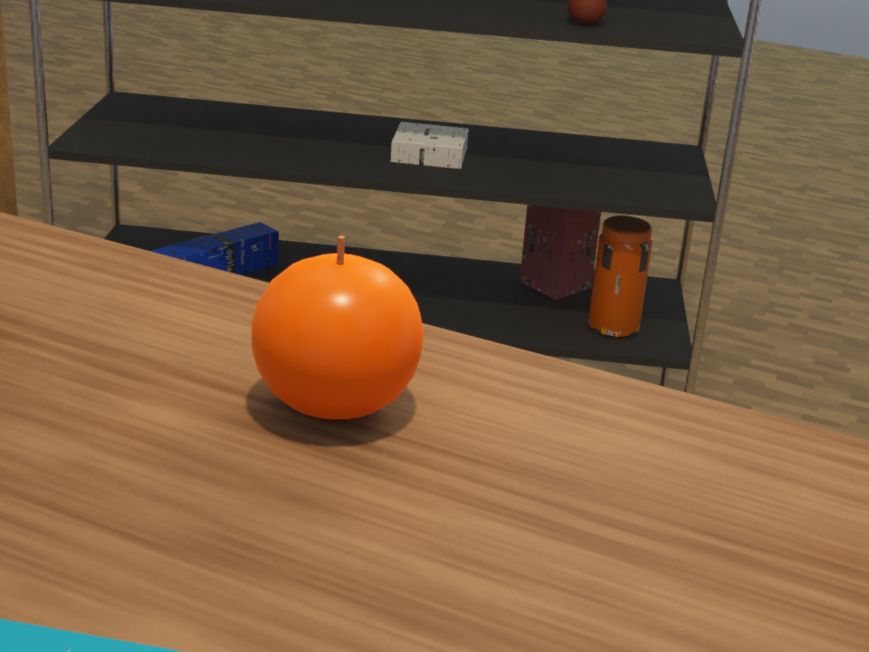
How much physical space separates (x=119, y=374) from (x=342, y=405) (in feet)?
0.319

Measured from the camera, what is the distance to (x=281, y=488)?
444 millimetres

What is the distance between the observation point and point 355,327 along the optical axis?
1.488 feet

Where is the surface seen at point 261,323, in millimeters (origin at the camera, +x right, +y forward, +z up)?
(-60, 466, 1)

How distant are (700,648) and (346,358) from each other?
15.1 centimetres

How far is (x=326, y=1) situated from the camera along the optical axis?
1.503 meters

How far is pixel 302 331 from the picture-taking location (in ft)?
1.490

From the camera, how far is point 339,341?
1.484ft

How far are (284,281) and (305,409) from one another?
46mm

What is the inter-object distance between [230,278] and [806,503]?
267 mm

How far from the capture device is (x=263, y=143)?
1.634 metres

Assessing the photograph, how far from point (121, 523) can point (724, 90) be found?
392.3 centimetres

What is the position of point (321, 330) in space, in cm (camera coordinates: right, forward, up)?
(-3.8, 45.3, -0.1)

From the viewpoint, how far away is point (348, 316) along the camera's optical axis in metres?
0.454

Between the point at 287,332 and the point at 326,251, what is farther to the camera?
the point at 326,251

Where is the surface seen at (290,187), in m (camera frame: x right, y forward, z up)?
(-0.338, 3.133, 0.323)

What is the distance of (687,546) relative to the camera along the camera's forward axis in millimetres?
429

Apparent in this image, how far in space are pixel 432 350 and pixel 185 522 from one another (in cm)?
15.0

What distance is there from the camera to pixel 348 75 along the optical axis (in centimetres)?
400.6

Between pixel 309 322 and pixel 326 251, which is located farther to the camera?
pixel 326 251
